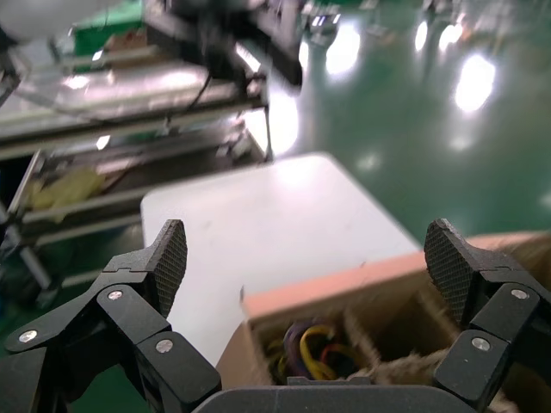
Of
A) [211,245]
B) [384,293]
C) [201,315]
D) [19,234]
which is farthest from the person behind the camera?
[19,234]

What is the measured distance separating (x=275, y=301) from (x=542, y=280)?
0.341 meters

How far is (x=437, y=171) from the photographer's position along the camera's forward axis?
2.372 metres

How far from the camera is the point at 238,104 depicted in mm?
1533

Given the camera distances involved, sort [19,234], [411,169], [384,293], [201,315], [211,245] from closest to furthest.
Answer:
1. [384,293]
2. [201,315]
3. [211,245]
4. [19,234]
5. [411,169]

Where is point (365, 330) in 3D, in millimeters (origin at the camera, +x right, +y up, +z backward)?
(105, -145, -435)

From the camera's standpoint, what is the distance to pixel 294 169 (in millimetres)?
1145

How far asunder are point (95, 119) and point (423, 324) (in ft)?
4.474

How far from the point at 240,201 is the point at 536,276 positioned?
2.347ft

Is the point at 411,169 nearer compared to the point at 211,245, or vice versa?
the point at 211,245

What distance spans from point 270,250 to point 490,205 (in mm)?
1714

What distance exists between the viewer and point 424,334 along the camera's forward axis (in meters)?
0.419

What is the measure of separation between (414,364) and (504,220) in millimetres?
1942

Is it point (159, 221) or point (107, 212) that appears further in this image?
point (107, 212)

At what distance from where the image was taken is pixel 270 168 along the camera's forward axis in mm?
1164

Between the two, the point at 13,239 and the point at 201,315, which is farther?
the point at 13,239

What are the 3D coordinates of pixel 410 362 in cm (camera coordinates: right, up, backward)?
(12.9, -15.0, -35.5)

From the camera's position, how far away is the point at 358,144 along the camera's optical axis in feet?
8.916

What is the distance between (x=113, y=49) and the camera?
2133 mm

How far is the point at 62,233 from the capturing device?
5.163 ft

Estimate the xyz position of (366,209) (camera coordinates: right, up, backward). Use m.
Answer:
(0.233, -0.008, -0.963)

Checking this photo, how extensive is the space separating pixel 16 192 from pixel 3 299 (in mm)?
583

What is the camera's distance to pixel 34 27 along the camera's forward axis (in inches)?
19.65
